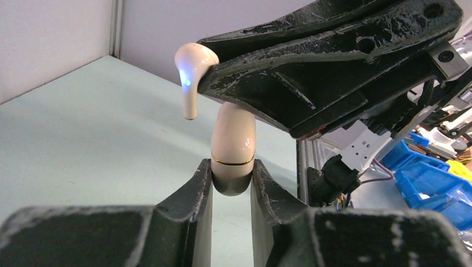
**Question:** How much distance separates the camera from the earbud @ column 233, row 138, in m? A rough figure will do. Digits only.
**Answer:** 0.11

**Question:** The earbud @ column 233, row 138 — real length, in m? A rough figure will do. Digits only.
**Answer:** 0.05

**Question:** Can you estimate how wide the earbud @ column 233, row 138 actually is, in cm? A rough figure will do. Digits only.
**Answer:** 2

